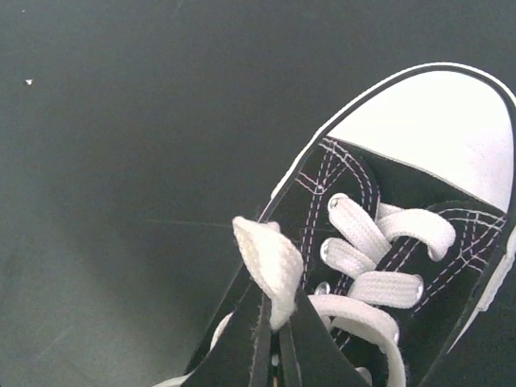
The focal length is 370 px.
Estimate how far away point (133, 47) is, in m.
0.265
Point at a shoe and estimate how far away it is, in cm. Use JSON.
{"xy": [401, 204], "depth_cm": 12.7}
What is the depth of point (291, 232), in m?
0.147
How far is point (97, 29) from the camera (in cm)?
28.6
